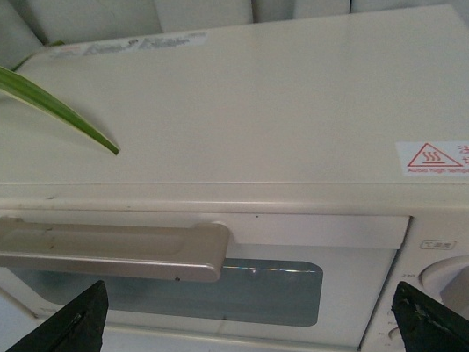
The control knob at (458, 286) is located 12.3 centimeters from the end effector's fingertips.
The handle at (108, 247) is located 8.7 centimeters from the end effector's fingertips.
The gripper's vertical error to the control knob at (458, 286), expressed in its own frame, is 4.2 centimeters down.
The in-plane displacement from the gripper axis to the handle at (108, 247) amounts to 5.8 centimeters left and 2.8 centimeters down.
